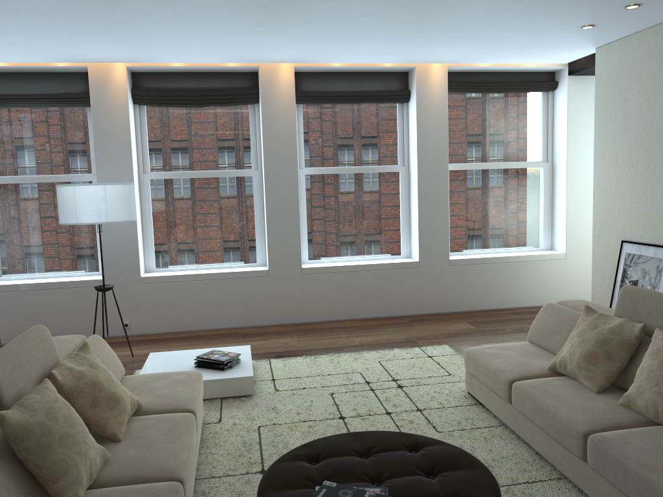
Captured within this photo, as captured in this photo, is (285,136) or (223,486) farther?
(285,136)

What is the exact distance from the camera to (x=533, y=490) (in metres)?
3.01

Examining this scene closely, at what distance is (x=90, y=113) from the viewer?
6591mm

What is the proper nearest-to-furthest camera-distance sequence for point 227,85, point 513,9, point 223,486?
point 223,486, point 513,9, point 227,85

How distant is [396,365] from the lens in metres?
5.13

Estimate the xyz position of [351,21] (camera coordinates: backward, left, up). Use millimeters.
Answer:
(-4815, -166, 1903)

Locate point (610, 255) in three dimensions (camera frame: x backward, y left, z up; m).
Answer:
(-6.04, -2.94, -0.08)

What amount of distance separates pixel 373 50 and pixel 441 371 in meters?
3.27

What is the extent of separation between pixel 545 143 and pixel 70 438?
683cm

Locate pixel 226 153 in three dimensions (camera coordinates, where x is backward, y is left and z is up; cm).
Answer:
(-690, 126, 115)

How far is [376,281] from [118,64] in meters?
3.82

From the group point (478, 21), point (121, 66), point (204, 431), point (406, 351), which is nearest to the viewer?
point (204, 431)

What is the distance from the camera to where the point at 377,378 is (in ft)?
15.7

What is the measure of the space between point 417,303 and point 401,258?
2.08 ft

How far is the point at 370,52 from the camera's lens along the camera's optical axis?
598 centimetres

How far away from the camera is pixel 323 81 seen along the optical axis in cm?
692

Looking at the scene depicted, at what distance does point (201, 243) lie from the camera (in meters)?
6.92

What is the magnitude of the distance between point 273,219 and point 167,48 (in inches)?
85.6

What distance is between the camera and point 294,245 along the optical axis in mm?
6775

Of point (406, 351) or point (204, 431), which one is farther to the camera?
point (406, 351)

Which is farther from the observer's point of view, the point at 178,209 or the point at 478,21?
the point at 178,209

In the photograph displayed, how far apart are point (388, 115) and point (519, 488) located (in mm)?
5091

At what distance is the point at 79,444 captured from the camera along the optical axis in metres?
2.41
